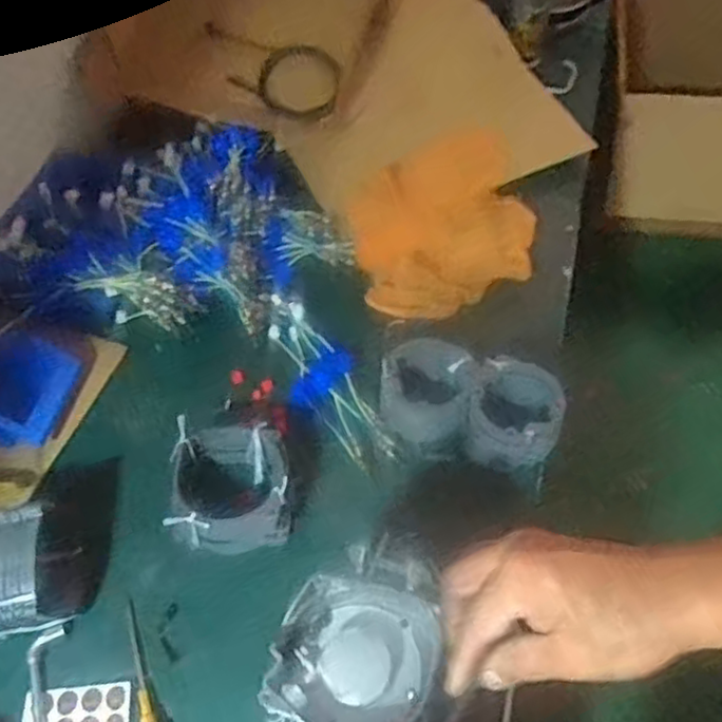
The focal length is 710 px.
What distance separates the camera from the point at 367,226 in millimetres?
986

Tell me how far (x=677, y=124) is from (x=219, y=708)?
5.106ft

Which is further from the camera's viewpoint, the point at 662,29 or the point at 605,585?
the point at 662,29

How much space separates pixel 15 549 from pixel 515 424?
513mm

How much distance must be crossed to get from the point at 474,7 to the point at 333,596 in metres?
0.987

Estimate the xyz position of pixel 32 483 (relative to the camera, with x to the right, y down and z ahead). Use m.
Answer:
(-0.372, 0.139, 0.807)

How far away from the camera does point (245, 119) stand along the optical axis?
3.467ft

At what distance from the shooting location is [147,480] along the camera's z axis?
812 mm

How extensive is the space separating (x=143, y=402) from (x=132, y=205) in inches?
11.53

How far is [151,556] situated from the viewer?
2.533 feet

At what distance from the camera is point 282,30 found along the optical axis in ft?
3.481

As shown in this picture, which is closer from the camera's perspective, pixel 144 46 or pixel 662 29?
pixel 144 46

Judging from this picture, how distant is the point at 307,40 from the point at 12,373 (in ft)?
2.060

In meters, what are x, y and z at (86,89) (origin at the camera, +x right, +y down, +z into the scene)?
(-0.393, -0.388, 1.019)

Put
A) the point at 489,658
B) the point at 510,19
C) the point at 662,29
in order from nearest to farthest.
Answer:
the point at 489,658, the point at 510,19, the point at 662,29

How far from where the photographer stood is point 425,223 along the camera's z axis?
96.9 cm

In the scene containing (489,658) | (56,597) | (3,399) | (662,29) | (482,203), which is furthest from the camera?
(662,29)

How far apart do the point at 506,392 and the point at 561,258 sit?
0.341 metres

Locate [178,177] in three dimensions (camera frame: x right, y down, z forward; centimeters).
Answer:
(-25.4, -25.6, 99.7)

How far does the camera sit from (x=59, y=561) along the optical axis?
2.483ft

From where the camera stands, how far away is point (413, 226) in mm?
972

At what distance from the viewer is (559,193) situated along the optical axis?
3.455 feet

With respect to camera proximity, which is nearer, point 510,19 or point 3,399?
point 3,399
